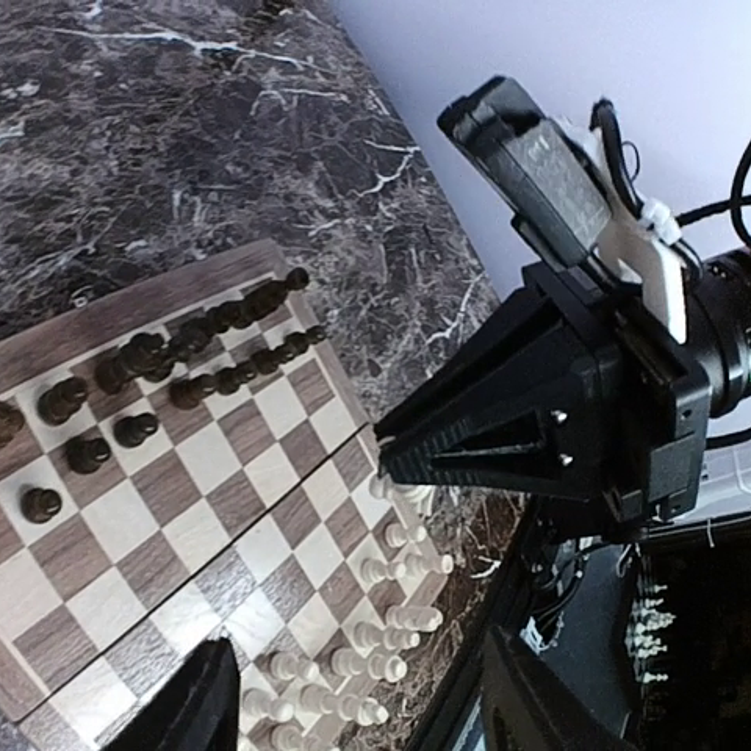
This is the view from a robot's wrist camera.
Operator: Along the gripper's pointing direction, how far is the fingertip plane from the white pawn at pixel (287, 665)? Roughly is fine.
Robot: Approximately 11 centimeters
Operator: Find how much the white pawn at pixel (287, 665) is above or below the end effector axis, per the wrist camera. Roughly is fine.
Robot: Down 16 centimeters
Operator: sideways offset the board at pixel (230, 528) vs gripper
Roughly is fine.
Robot: Left 6 centimeters
Operator: How far is the board from where the picture was taken? Roughly is fine.
Robot: Approximately 27 centimeters
Operator: In this wrist-cam shot, is the white pawn at pixel (287, 665) on the left or the right side of the fingers?
Robot: Left
